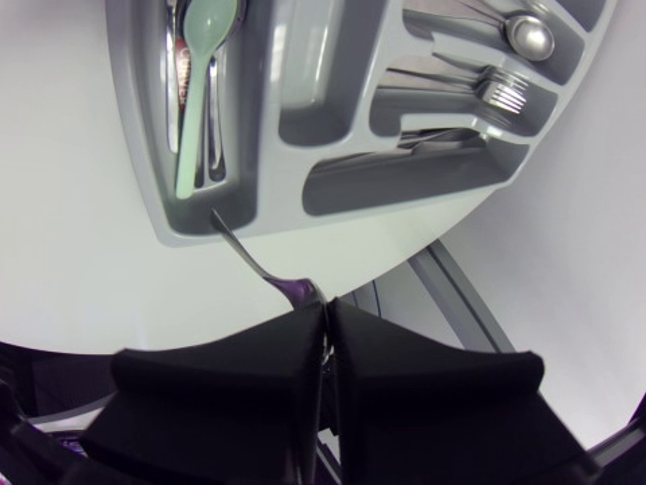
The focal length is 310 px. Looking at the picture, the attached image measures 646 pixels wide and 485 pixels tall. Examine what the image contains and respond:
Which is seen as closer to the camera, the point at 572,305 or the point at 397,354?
the point at 397,354

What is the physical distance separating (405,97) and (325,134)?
0.278ft

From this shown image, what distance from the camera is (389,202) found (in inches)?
9.22

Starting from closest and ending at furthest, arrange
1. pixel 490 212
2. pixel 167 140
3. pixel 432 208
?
pixel 167 140 < pixel 432 208 < pixel 490 212

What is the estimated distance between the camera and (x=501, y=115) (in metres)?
0.238

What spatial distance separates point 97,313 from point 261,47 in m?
0.293

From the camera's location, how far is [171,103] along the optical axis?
0.138 m

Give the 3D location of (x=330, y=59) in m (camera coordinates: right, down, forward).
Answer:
(0.003, -0.100, 0.147)

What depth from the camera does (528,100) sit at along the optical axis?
0.236 metres

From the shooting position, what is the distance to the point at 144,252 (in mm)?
220

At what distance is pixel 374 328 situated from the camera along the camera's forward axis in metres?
0.070

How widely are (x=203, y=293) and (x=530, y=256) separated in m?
0.622

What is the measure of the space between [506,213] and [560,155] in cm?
19.0

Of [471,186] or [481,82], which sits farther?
[471,186]

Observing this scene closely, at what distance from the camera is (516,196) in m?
0.549

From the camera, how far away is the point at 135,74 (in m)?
0.097

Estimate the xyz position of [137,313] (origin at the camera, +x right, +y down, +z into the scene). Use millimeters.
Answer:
(-198, 78, 279)

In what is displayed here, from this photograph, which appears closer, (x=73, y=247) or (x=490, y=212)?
(x=73, y=247)

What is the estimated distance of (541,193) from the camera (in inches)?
19.22

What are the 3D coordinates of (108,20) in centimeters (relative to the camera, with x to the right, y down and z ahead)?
(-8.4, -8.3, 7.1)

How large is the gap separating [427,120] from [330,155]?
0.312 feet

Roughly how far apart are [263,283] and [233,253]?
0.262ft

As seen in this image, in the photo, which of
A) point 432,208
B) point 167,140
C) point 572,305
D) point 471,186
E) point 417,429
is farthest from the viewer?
point 572,305
